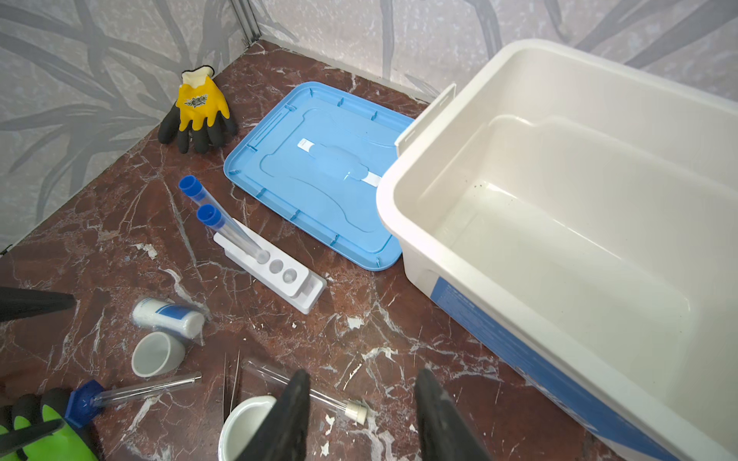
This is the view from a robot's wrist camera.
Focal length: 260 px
Operator: Sorting the blue lid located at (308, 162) and the cup by pixel row counted from the top, smallest first, which ends up first in the list: the blue lid or the cup?
Robot: the blue lid
Operator: Shifting my gaze from the blue lid to the cup in this shot, do my eyes move right or left?
Robot: left
Operator: Where would you grab the cup, its left or right side, to pull it in toward the middle of the image?
Robot: right
Operator: A curtain drawn across the picture starting from the right side would cover which first, the long tube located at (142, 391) or the blue lid?
Robot: the blue lid
Operator: Which side of the long tube do I nudge, right or left, so it ends up closer to the middle of the image?
Robot: left
